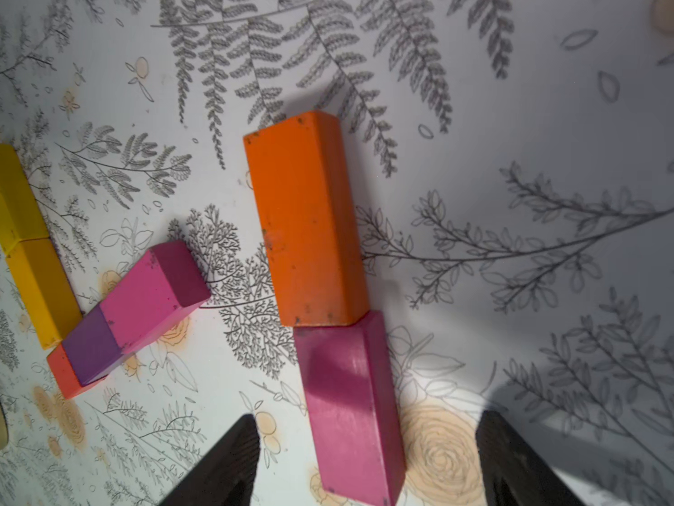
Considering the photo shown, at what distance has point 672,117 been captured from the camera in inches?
2.33

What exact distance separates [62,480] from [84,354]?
0.186m

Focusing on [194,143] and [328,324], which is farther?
[194,143]

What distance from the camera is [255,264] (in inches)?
4.99

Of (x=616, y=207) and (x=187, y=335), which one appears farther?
(x=187, y=335)

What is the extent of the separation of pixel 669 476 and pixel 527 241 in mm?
66

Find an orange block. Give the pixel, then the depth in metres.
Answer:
(308,219), 0.091 metres

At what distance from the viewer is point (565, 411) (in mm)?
79

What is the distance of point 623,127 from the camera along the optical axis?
0.064m

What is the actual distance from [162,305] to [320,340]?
0.257 feet

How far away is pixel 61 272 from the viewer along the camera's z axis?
203 mm

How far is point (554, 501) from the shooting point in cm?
5.9

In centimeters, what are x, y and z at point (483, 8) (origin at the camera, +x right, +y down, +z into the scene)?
(3.7, -5.7, 7.4)

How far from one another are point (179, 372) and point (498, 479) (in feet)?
0.503

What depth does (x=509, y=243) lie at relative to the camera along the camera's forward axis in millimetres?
79

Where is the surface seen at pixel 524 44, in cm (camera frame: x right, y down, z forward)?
(4.6, -4.7, 7.1)

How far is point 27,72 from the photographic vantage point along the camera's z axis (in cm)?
18.6

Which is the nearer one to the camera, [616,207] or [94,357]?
[616,207]
